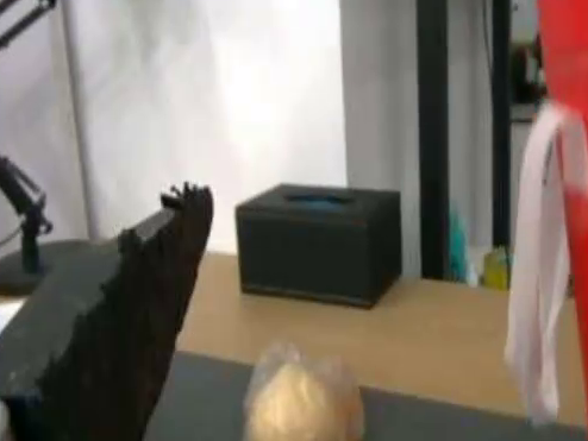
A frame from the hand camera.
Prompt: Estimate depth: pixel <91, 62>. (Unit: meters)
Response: I'd estimate 1.122 meters.

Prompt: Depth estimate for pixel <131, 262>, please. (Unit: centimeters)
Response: 10.0 centimeters, roughly.

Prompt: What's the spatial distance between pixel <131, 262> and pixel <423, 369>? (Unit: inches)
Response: The distance is about 21.5 inches.

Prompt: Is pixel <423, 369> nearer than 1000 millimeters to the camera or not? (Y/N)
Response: Y

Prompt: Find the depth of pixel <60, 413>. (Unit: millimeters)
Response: Pixel <60, 413> sits about 82 millimeters away.

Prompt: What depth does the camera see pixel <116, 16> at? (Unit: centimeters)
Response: That's 107.4 centimeters.

